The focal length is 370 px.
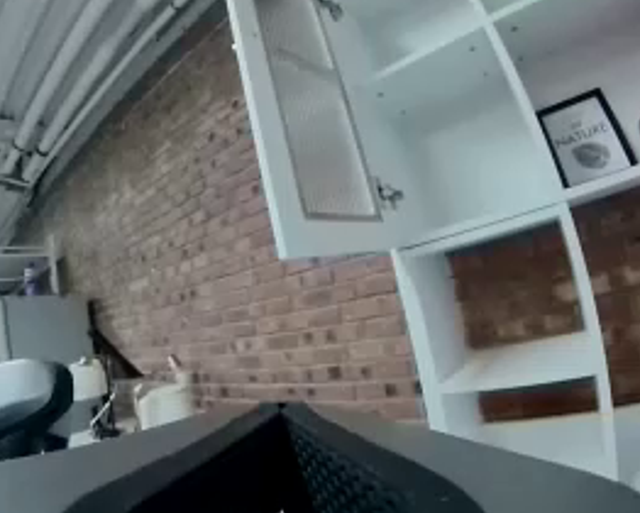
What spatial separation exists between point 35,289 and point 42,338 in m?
0.31

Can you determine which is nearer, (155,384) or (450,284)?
(450,284)

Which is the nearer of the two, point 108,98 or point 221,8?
point 221,8

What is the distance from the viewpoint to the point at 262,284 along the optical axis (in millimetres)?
1253

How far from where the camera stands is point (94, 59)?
4.729 ft

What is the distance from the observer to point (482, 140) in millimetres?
764

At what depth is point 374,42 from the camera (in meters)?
0.88

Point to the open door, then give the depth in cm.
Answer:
(301,94), 52.2 cm

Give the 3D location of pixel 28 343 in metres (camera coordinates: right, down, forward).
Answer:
(-1.587, 0.512, 1.673)

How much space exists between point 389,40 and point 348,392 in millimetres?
993

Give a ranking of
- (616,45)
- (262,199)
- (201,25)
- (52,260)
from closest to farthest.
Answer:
1. (616,45)
2. (262,199)
3. (201,25)
4. (52,260)

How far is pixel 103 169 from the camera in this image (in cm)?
196.0

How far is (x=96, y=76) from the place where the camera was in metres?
1.54

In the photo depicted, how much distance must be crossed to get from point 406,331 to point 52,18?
2278 millimetres

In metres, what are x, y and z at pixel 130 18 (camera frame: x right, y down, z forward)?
(-0.811, -1.021, 1.276)

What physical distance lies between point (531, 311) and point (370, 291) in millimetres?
416

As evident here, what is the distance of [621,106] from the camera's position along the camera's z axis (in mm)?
598

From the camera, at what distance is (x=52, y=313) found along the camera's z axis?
182.1 cm
